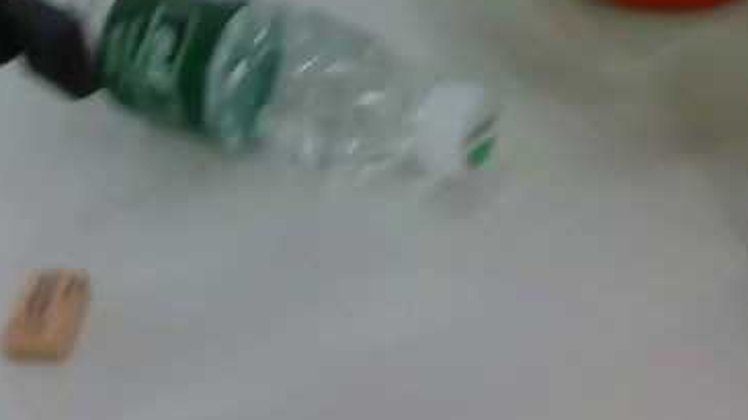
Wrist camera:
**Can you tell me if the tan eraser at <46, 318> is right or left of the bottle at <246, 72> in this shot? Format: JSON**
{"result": "left"}

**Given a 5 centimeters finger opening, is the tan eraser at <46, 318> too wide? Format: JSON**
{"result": false}

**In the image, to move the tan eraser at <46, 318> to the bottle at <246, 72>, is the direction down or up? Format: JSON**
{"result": "up"}

